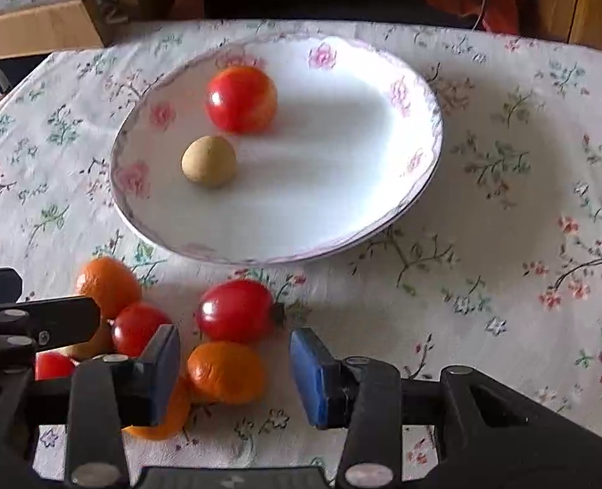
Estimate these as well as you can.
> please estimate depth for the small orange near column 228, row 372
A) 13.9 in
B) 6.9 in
B)
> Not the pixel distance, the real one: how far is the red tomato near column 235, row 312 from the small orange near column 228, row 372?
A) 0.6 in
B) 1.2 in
B)
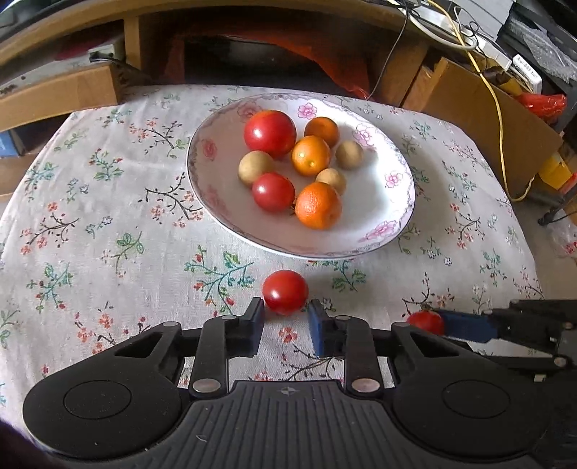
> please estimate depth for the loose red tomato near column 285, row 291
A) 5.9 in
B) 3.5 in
A)
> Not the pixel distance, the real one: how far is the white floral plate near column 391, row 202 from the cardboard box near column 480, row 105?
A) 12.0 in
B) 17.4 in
A)
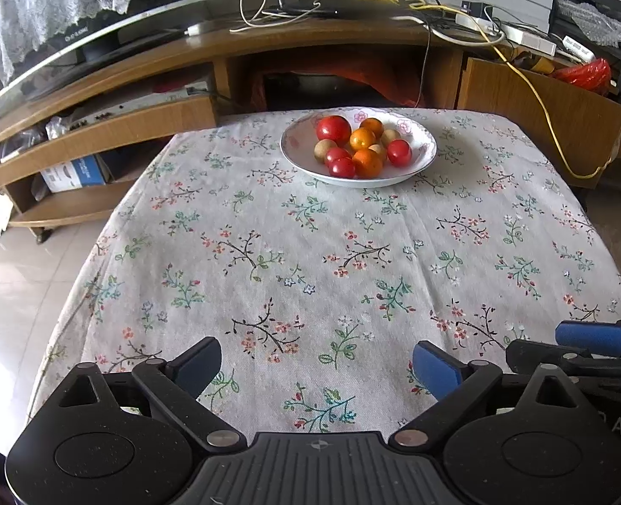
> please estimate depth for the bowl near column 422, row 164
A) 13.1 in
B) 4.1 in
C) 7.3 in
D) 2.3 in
A)
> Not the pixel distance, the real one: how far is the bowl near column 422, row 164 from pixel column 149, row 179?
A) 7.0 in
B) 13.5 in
B)
